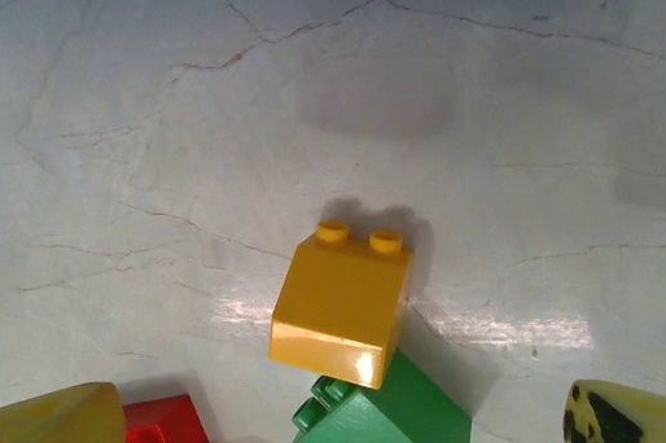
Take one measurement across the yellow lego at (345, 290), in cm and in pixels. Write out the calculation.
Physical size ≈ 4.0 cm
Opposite edges: (323, 375), (359, 240)
Size in the image = √((359 − 323)² + (375 − 240)²) = 140 px
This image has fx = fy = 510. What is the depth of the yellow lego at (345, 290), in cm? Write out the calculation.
Depth = focal length × physical size / size in the image = 510 × 4.0 / 140 = 14.6 cm
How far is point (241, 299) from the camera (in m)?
0.174
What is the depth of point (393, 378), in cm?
14.6
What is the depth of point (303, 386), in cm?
17.5
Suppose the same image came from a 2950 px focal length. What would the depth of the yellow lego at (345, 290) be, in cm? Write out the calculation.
Depth = focal length × physical size / size in the image = 2950 × 4.0 / 140 = 84.3 cm
